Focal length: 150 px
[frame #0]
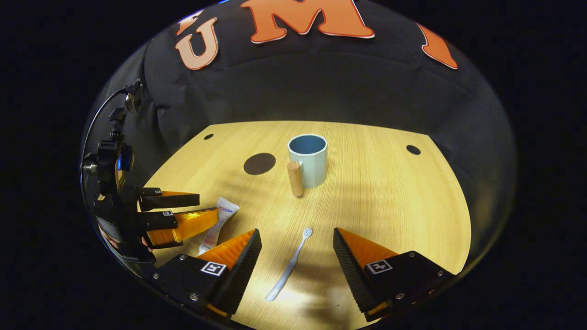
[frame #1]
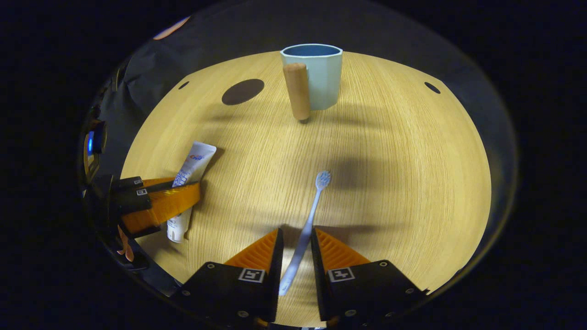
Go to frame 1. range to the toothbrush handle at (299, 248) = 13.3 cm
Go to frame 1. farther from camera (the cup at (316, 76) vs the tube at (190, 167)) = the tube
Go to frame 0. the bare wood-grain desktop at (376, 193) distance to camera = 28.9 cm
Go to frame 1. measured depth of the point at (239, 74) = 30.3 cm
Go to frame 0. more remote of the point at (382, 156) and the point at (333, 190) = the point at (382, 156)
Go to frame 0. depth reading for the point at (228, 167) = 41.0 cm
